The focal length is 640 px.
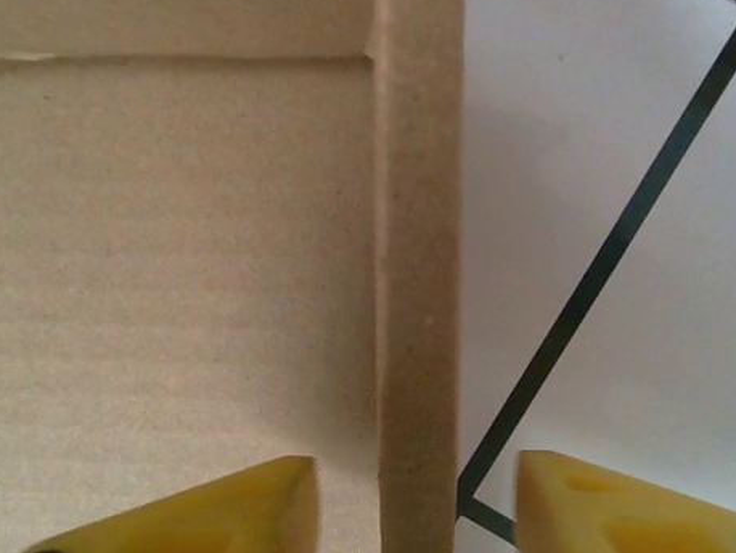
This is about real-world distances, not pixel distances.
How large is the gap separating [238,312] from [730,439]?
90 mm

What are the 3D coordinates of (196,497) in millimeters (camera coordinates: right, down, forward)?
(-21, 27, 80)

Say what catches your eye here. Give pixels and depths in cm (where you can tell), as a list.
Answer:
- box floor [129,262]: 11.8 cm
- upright side wall [420,262]

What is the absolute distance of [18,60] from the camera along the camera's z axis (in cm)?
11.4

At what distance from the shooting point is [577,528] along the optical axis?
0.069 m

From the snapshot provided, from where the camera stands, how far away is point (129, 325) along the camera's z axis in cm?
12.0

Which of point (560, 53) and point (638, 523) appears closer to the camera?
point (638, 523)

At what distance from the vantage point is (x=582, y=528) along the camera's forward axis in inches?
2.71

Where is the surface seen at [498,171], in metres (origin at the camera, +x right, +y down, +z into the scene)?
(0.023, -0.018, 0.108)

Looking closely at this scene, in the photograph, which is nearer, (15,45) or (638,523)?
(638,523)

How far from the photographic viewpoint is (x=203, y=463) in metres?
0.121

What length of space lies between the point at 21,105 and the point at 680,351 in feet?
0.407

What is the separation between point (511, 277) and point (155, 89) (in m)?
0.071

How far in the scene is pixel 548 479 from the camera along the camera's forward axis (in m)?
0.081

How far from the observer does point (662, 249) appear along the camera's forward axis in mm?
106

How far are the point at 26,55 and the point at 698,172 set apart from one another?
11.9cm

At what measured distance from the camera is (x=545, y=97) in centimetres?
10.6
